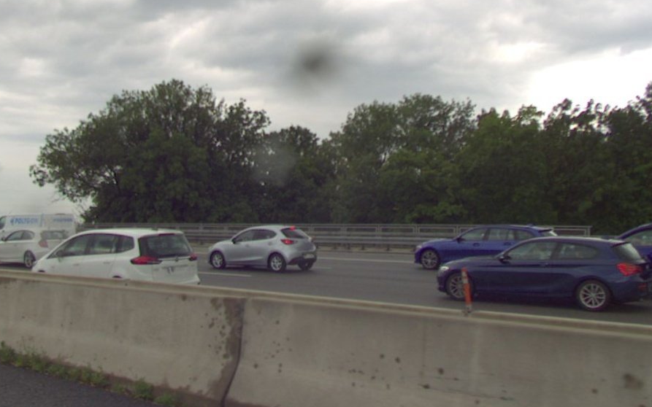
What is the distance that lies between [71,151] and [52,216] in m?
46.5

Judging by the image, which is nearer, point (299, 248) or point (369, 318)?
point (369, 318)

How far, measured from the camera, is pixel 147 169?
7276cm

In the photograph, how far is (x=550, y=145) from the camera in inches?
3114

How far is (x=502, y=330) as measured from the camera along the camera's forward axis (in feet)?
27.7

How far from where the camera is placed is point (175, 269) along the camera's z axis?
14073 mm

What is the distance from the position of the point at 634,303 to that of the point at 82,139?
68417mm

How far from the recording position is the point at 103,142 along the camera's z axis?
245ft

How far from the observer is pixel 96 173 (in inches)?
3012

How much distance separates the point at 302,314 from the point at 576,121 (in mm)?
68318

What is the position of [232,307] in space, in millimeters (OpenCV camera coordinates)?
(-1399, 1494, 10664)

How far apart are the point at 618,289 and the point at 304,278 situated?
9.11 metres

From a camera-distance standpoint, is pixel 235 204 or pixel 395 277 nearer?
pixel 395 277

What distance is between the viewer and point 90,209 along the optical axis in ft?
245

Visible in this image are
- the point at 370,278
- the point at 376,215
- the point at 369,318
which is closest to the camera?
the point at 369,318

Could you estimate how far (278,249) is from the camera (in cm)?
2303

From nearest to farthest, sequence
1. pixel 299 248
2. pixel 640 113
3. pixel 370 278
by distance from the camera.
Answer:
pixel 370 278 → pixel 299 248 → pixel 640 113

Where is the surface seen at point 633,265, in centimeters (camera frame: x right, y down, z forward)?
(560, 111, 1427)

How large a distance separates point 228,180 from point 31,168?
2087 centimetres

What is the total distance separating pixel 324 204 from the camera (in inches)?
3137

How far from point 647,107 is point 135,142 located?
5268 cm

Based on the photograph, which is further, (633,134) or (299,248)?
(633,134)

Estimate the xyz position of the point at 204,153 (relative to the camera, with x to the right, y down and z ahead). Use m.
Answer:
(-12.63, -4.99, 74.07)
